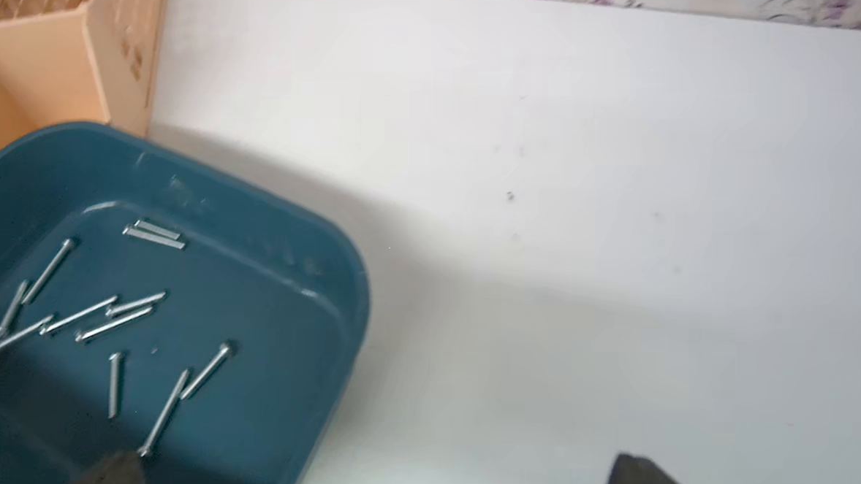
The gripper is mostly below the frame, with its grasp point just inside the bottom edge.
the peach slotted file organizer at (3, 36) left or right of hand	Left.
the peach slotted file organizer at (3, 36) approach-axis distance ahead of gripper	0.265m.
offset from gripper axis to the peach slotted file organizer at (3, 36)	Left: 0.235m and up: 0.036m.
